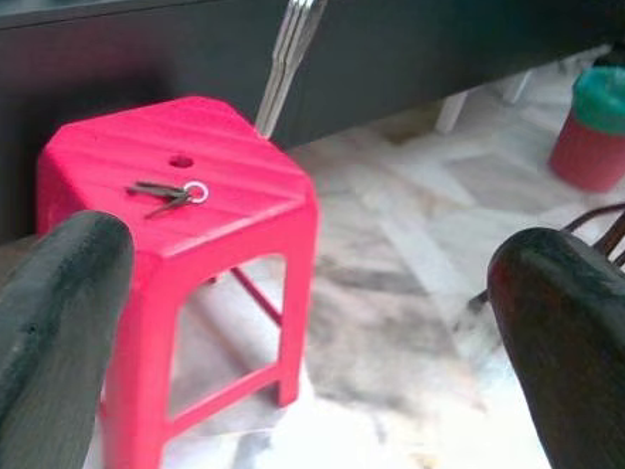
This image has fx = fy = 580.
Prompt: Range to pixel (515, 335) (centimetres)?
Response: Around 9.6 centimetres.

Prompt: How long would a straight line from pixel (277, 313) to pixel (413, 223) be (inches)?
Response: Around 21.3 inches.

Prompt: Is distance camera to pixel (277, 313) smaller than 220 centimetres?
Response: Yes.

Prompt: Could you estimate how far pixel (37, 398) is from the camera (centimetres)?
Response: Around 6.1 centimetres.

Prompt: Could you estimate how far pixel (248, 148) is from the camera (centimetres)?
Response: Around 72.6 centimetres.

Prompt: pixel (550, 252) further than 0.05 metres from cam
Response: Yes.

